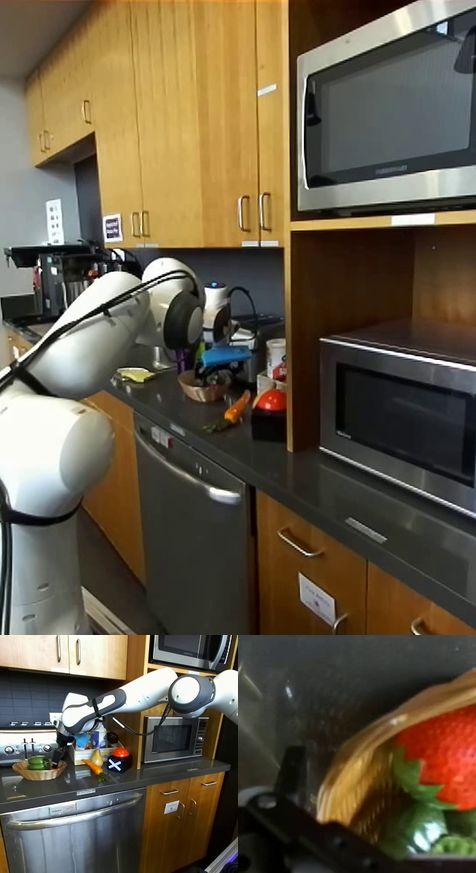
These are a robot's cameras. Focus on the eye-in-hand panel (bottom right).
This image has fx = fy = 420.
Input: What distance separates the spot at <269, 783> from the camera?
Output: 23.6 cm.
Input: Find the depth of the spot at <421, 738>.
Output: 16.9 cm.
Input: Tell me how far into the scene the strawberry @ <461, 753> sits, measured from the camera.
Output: 16.6 cm.
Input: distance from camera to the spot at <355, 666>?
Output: 18.5 cm.
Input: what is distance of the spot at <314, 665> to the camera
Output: 18.6 cm.
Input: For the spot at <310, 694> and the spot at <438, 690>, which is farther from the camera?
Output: The spot at <310, 694>.
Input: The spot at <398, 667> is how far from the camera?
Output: 18.4 cm.
